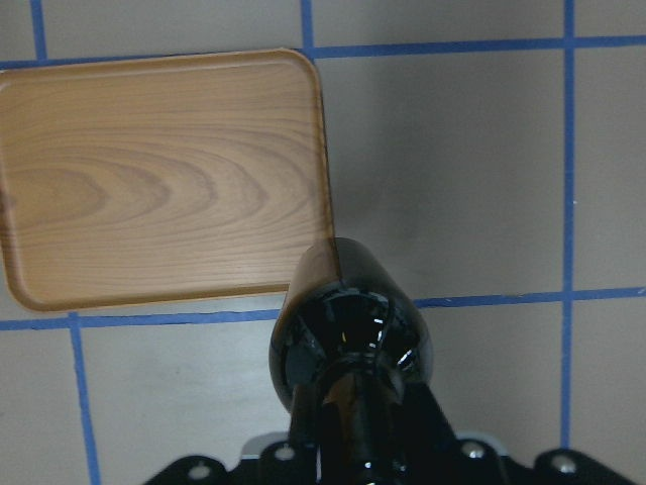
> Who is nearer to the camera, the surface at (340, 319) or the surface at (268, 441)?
surface at (340, 319)
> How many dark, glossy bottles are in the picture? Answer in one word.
One
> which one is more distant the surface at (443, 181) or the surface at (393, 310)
surface at (443, 181)
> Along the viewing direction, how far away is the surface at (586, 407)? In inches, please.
18.9
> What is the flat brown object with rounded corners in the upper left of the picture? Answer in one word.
Tray
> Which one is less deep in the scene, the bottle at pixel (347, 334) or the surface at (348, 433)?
surface at (348, 433)
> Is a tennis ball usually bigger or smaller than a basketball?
A tennis ball is smaller than a basketball.
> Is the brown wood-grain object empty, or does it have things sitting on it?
It is empty.
